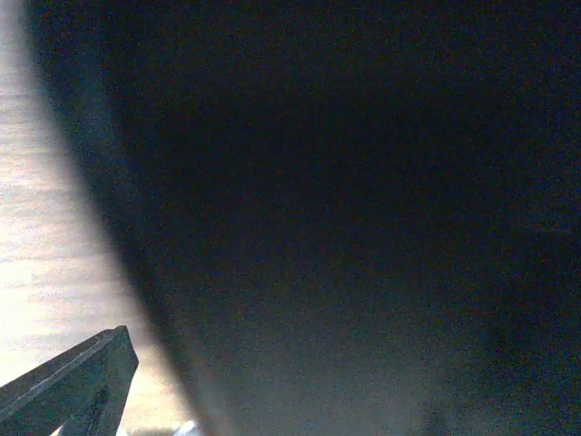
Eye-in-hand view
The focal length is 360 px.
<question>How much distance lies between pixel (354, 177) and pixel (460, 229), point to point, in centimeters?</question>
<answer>Approx. 3.4 cm.</answer>
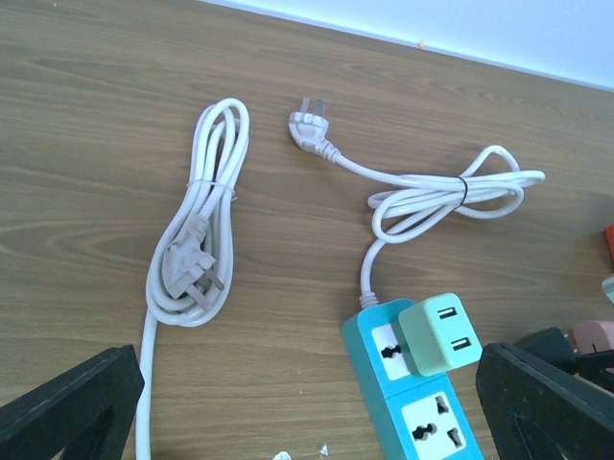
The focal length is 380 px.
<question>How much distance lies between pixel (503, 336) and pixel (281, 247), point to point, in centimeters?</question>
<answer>Approx. 19.3 cm.</answer>
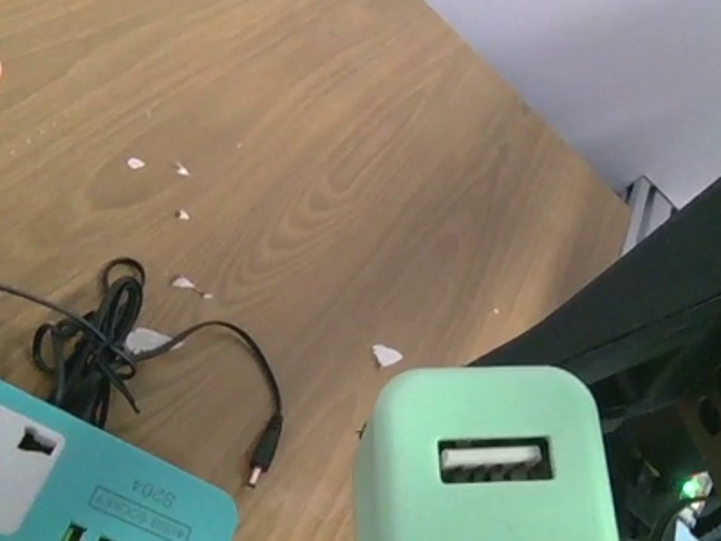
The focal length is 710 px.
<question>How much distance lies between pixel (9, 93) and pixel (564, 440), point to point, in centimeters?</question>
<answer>Approx. 30.8 cm.</answer>
